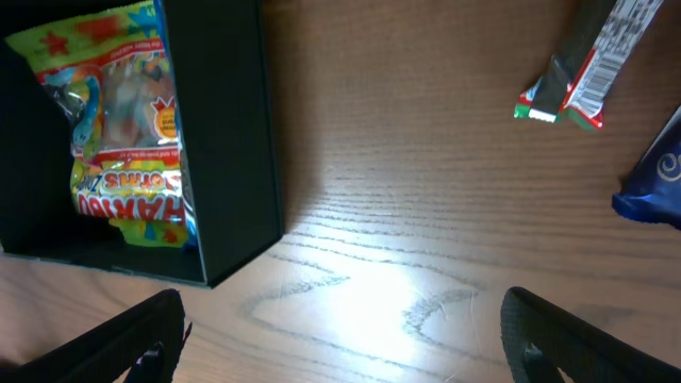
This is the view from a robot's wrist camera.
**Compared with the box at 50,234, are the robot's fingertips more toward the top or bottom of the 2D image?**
Bottom.

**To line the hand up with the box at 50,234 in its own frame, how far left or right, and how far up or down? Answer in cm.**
Left by 23.7cm, down by 7.9cm.

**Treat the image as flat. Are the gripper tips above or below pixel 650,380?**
Above.

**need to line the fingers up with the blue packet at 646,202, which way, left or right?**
Right.

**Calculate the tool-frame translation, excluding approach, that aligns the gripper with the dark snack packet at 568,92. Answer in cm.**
Right by 10.4cm, up by 4.7cm.

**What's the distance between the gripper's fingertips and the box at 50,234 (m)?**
About 0.301m.

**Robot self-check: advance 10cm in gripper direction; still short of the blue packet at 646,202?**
No.

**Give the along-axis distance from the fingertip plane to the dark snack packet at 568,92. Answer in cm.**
About 8.8cm.

